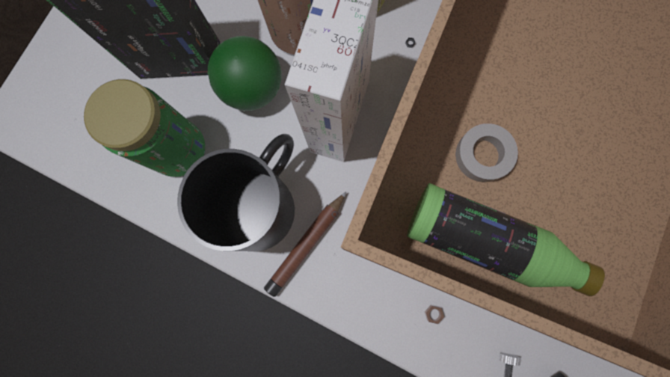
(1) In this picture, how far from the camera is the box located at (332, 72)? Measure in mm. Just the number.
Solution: 275
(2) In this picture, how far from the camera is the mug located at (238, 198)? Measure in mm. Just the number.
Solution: 449
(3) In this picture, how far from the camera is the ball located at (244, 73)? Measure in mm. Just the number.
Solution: 400
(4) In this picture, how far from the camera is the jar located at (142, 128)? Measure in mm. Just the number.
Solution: 339
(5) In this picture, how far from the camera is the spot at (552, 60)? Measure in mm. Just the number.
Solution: 462
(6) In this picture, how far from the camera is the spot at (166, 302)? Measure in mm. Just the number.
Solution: 1296
